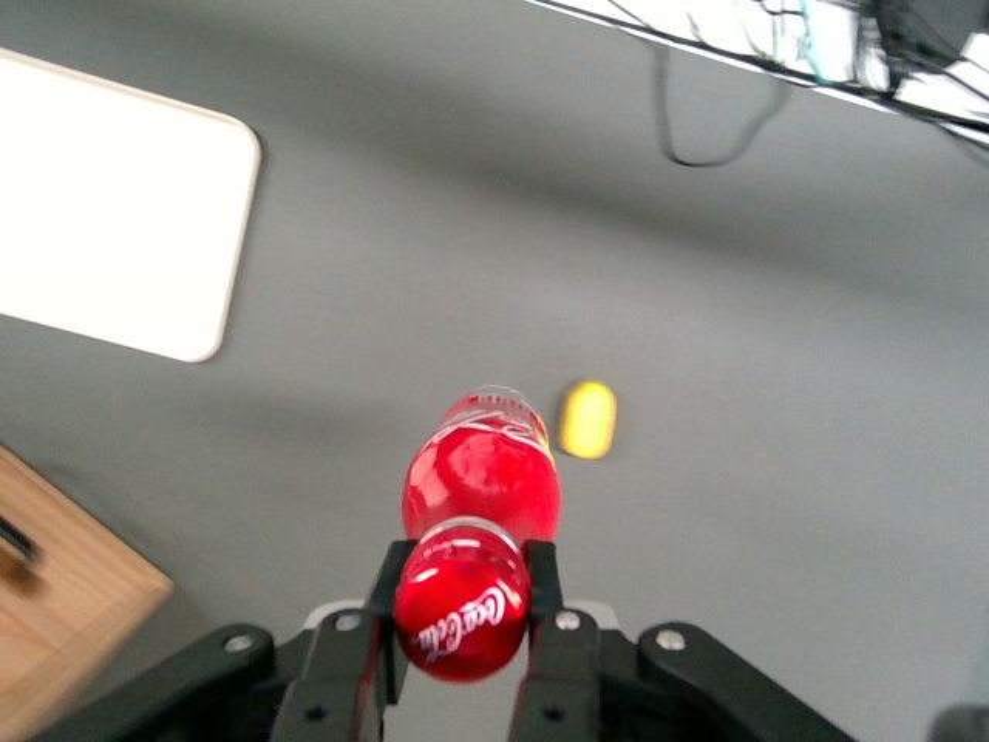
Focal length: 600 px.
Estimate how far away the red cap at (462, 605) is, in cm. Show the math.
Physical size ~ 3.2 cm
Opposite edges: (462, 518), (462, 680)
Apparent size = 680 - 518 = 162 px
Distance = focal length * physical size / apparent size = 600 * 3.2 / 162 = 11.9 cm
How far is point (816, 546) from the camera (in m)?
0.724
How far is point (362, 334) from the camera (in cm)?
66.3
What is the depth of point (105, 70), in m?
0.613
